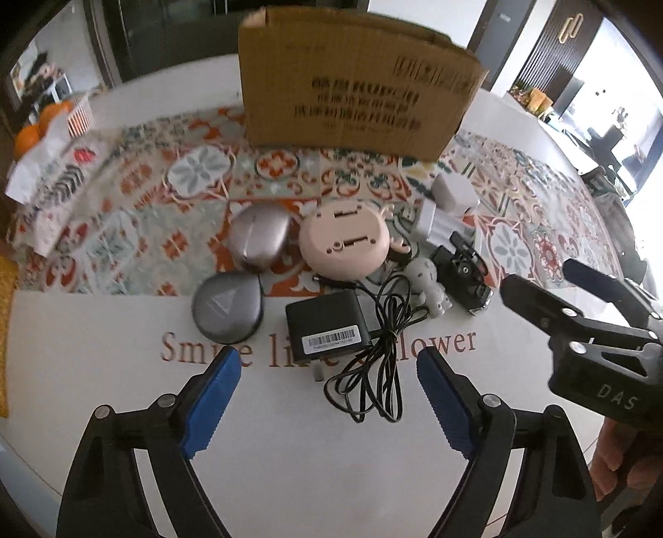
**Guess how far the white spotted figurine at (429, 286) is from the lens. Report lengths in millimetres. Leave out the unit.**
193

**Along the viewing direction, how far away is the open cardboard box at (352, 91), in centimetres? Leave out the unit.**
18.9

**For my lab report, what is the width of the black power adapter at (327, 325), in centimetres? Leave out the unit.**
5.1

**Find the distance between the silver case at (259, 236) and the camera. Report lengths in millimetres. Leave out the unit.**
187

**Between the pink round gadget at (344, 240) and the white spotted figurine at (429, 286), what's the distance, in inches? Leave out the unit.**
3.0

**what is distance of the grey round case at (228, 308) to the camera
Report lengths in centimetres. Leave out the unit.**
16.4

